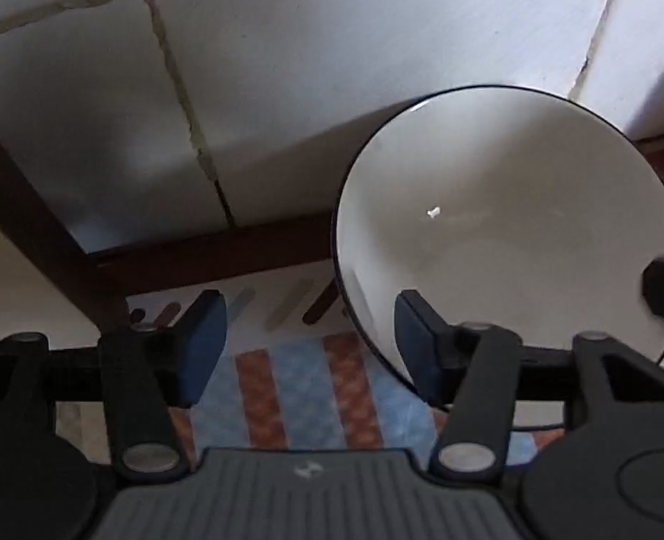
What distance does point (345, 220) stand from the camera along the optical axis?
0.17 meters

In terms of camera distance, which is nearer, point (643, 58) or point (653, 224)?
point (653, 224)

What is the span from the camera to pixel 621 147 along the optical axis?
0.17 metres

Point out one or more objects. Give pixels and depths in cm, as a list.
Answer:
- striped mat (314,381): 20.1 cm
- white bowl (509,222): 19.2 cm

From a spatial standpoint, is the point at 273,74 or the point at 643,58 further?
the point at 643,58

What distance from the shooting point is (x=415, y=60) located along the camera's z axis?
165mm

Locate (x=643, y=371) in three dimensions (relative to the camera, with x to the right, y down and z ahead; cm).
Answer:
(5.5, 2.0, 8.3)

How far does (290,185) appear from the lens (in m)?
0.21

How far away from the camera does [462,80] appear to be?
0.588 feet

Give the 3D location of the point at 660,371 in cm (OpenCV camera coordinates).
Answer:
(5.8, 2.0, 8.3)

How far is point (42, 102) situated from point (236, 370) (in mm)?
119

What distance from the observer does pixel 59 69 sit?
0.436ft

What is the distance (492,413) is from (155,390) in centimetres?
5.1

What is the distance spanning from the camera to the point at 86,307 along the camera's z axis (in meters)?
0.17

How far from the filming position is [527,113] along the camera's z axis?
182mm

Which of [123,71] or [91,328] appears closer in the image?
[123,71]

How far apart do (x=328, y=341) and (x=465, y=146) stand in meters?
0.09

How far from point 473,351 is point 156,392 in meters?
0.06
